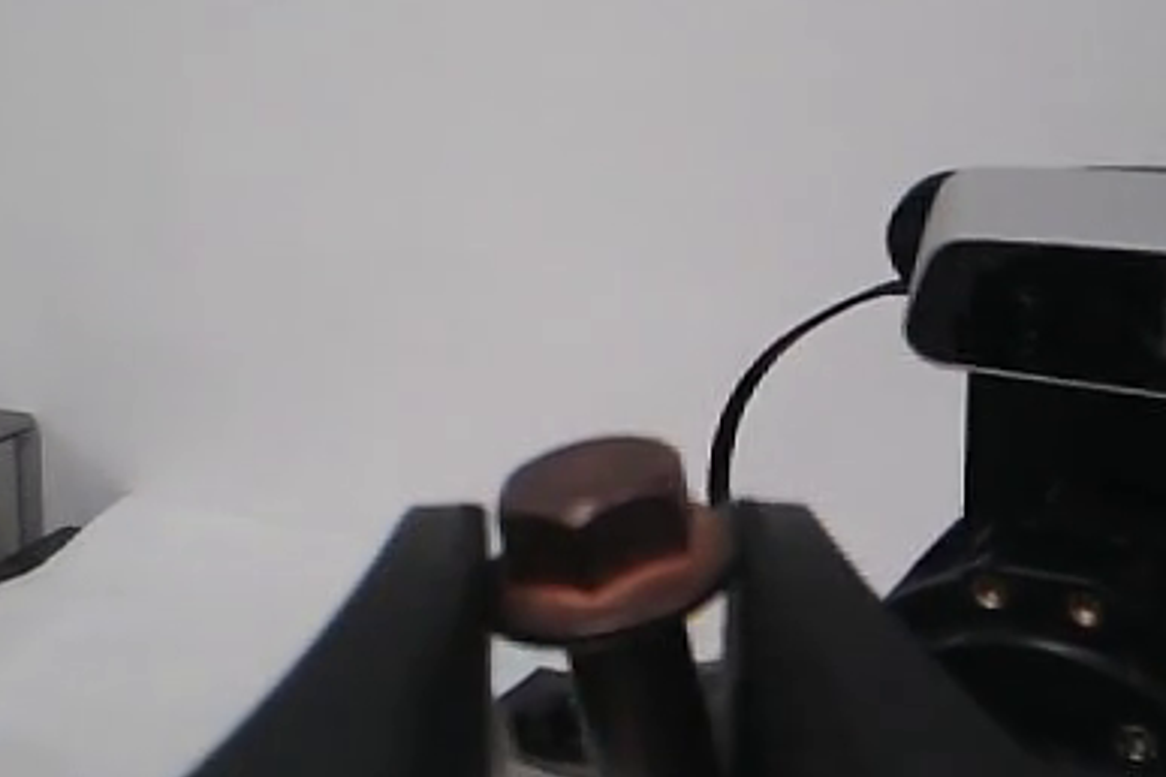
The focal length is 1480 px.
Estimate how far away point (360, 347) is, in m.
0.828
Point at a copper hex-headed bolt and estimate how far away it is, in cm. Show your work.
Location: (613, 549)
Opposite edges: (505, 556), (715, 514)
Size in the image = sqrt((715 - 505)**2 + (556 - 514)**2) = 214 px
Actual size ~ 1.6 cm
Depth = focal length * actual size / size in the image = 1480 * 1.6 / 214 = 11.1 cm
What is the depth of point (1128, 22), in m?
0.689
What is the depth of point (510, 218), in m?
0.789
